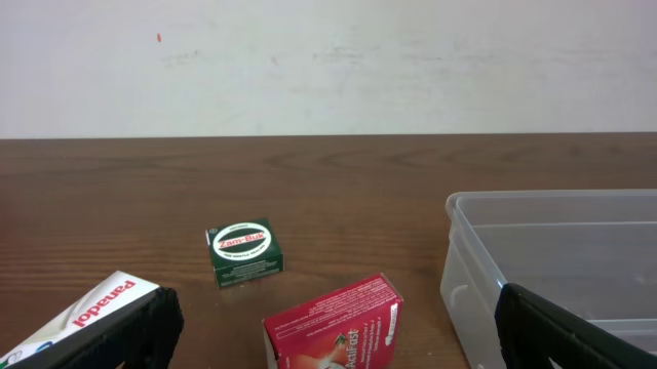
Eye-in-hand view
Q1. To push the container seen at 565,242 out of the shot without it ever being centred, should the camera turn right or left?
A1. left

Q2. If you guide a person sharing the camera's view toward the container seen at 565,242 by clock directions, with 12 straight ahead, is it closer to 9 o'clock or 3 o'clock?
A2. 3 o'clock

